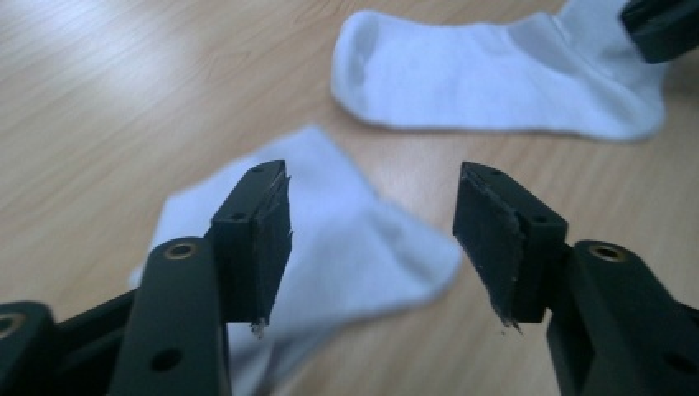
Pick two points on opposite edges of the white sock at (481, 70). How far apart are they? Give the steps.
Real size: about 19.8 cm
Edge pixels: (333, 70), (663, 70)
Size in pixels = 663 - 333 = 330 px
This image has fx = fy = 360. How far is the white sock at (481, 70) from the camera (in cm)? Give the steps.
Depth = focal length * real size / size in pixels = 360 * 19.8 / 330 = 21.6 cm
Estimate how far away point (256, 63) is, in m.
0.210
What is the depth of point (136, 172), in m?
0.175
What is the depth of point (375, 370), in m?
0.136
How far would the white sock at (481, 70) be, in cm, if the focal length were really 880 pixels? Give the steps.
Depth = focal length * real size / size in pixels = 880 * 19.8 / 330 = 52.8 cm
